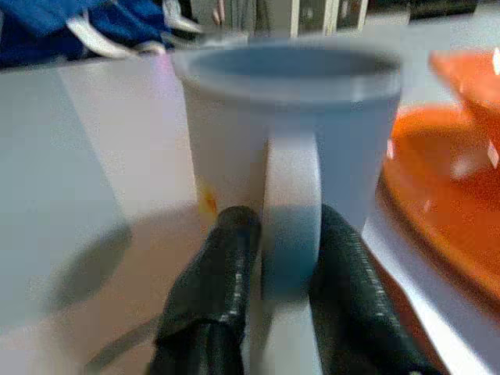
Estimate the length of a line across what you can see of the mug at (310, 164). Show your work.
Actual size ≈ 7.2 cm
Edges: (196, 178), (382, 156)
Size in pixels = √((382 − 196)² + (178 − 156)²) = 187 px
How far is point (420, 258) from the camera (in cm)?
14.2
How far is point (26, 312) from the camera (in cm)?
12.7
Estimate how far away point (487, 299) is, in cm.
12.5
